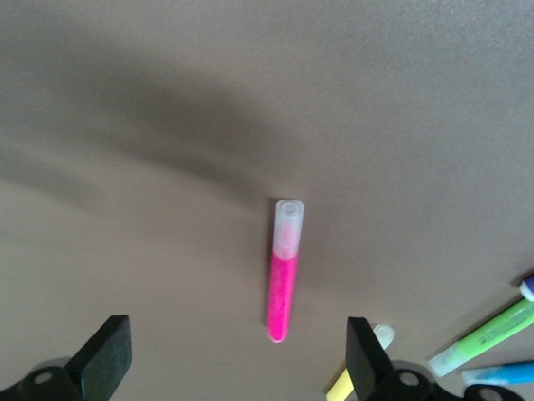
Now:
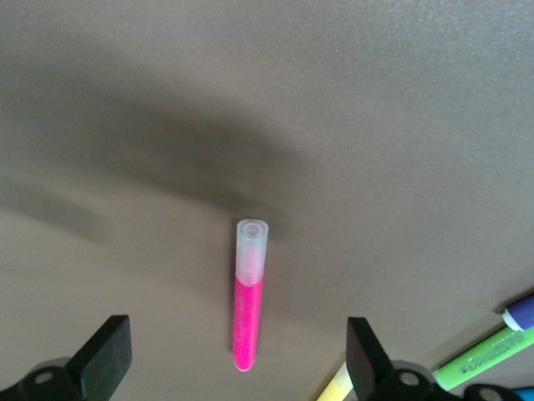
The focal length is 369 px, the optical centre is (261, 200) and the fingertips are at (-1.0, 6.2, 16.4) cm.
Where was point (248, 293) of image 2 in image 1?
[284, 267]
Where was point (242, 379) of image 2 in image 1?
[274, 350]
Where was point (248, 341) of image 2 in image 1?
[282, 313]
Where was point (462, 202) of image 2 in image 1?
[480, 180]
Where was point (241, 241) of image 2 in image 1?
[279, 219]
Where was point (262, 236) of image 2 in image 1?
[298, 214]
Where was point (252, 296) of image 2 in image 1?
[288, 270]
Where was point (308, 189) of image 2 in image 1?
[339, 171]
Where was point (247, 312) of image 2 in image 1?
[282, 285]
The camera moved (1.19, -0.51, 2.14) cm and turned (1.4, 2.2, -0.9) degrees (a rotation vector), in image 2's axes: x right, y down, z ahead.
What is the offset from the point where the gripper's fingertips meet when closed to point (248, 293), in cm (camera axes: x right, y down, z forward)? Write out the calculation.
Match in image 1: (284, 267)
Lens distortion: small
With the camera's turn undone = (284, 267) rotated by (-1.4, -2.2, 0.9) degrees = (269, 276)
Disparity in x = 269 - 248 = 21 px
Pixels from centre = 269 - 261 = 8 px
Depth = (focal length * move right - pixels from centre * move ahead) / disparity = (369 * 1.19 - 8 * 2.14) / 21 = (439.11 - 17.12) / 21 = 421.99 / 21 = 20.1 cm
Right of the camera = (x - centre x) * depth / focal length = (248 - 261) * 20.1 / 369 = -0.7 cm
Down from the camera = (y - centre y) * depth / focal length = (293 - 200) * 20.1 / 369 = 5.1 cm
Offset = (right, down, depth) - fingertips = (-0.7, 5.1, 20.1) - (-1.0, 6.2, 16.4) = (0.3, -1.1, 3.7) cm
Is that point where the fingertips would close? no
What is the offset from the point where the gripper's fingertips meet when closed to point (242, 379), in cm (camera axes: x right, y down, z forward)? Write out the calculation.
Match in image 1: (274, 350)
Lens distortion: small, but the parallax is too slight for a reliable depth
Depth ~ 28.9 cm
Right of the camera = (x - centre x) * depth / focal length = (242 - 261) * 28.9 / 369 = -1.5 cm
Down from the camera = (y - centre y) * depth / focal length = (379 - 200) * 28.9 / 369 = 14.0 cm
Offset = (right, down, depth) - fingertips = (-1.5, 14.0, 28.9) - (-1.0, 6.2, 16.4) = (-0.5, 7.8, 12.5) cm
Is that point where the fingertips would close? no
